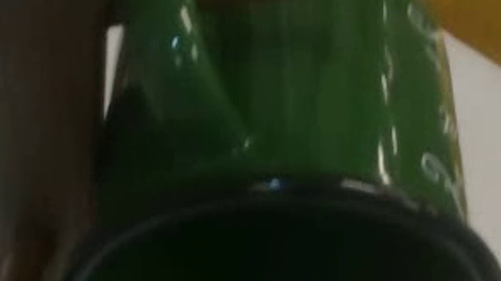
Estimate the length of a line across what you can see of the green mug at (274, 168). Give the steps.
True span ≈ 7.7 cm
Edge pixels: (104, 135), (465, 206)
Apparent span = √((465 - 104)² + (206 - 135)²) = 368 px
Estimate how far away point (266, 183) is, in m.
0.187
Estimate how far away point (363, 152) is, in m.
0.196
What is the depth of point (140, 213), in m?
0.190
